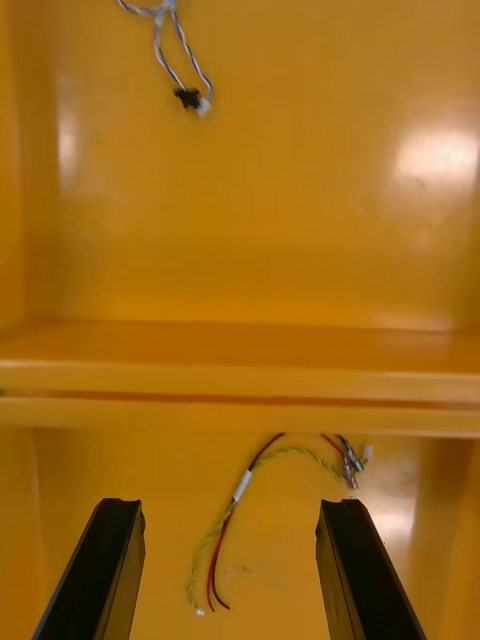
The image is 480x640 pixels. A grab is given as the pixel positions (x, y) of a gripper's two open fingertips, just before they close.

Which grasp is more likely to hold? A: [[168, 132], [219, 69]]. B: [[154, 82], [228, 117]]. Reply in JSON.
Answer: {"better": "A", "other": "slips"}

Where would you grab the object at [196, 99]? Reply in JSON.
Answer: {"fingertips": [[172, 125], [216, 78]]}

